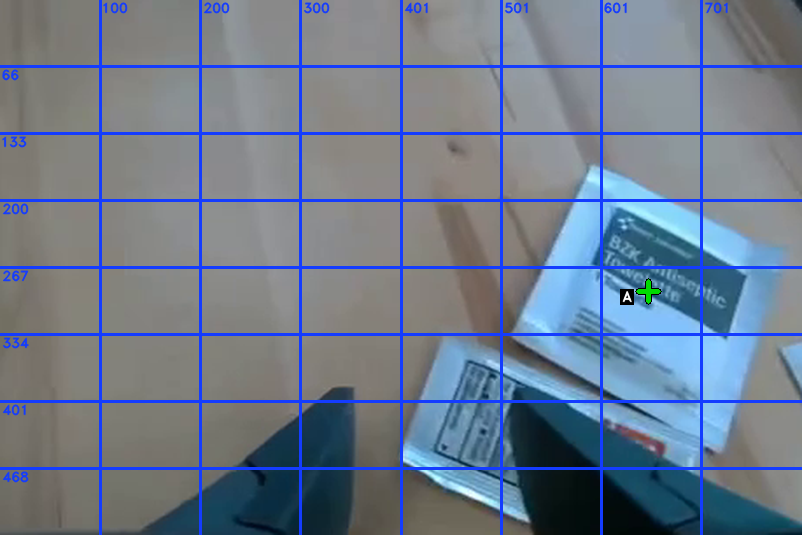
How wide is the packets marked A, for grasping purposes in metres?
The packets marked A: about 0.05 m.

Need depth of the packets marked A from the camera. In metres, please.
Close to 0.14 m.

